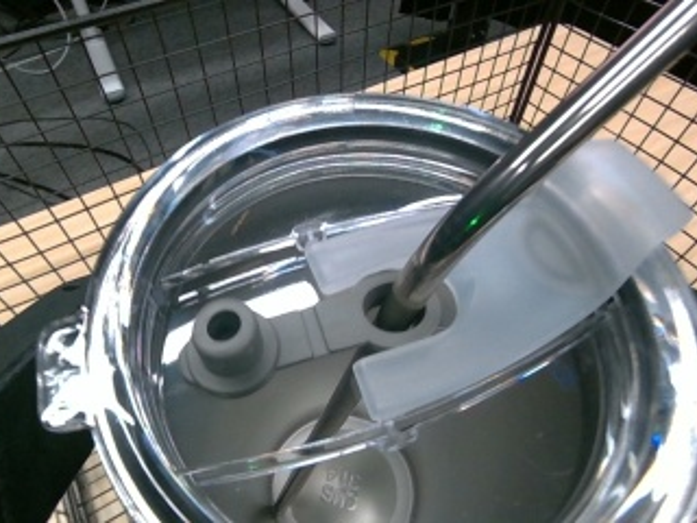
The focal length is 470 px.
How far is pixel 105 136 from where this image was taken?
1.351 meters

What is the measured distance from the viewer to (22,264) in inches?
11.43

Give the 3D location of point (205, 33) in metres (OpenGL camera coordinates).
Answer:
(-0.530, 0.845, -1.722)

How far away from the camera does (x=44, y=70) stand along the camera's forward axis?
1.506 metres

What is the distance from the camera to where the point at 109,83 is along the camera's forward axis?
57.29 inches

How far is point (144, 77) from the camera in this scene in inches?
60.49

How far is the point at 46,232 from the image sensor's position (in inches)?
12.59

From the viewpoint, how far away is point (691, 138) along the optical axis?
0.473m

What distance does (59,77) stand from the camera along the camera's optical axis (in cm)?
151.2

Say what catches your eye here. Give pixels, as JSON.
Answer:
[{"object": "metal straw", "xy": [536, 140]}, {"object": "clear lid", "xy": [223, 219]}]

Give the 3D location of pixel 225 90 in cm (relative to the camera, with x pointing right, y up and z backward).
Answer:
(-39.8, 55.2, -150.4)
